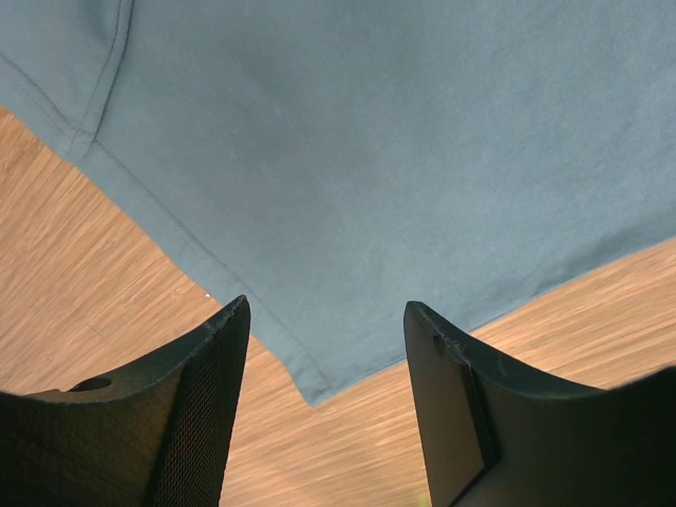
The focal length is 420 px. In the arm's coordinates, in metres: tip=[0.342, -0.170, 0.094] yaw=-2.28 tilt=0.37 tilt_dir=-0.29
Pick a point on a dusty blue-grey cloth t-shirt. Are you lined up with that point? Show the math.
Dusty blue-grey cloth t-shirt: pixel (339, 161)
Going straight down, the gripper lands at: (355, 212)
Offset right in the image ≈ -0.009 m
Offset up in the image ≈ 0.028 m
Image right, in the arm's axes = (cos(yaw), sin(yaw)) = (cos(-2.28), sin(-2.28)) = (-0.651, -0.759)
Image up, in the arm's axes = (-sin(yaw), cos(yaw)) = (0.759, -0.651)
Move = offset right × image right + offset up × image up = -0.009 × (-0.651, -0.759) + 0.028 × (0.759, -0.651) = (0.027, -0.011) m
Goal = tip + move = (0.342, -0.170) + (0.027, -0.011) = (0.369, -0.181) m
Length of the move = √(0.027² + (-0.011)²) = 0.029 m
Lined up (within 0.02 m)? 0.029 ≥ 0.02, so no
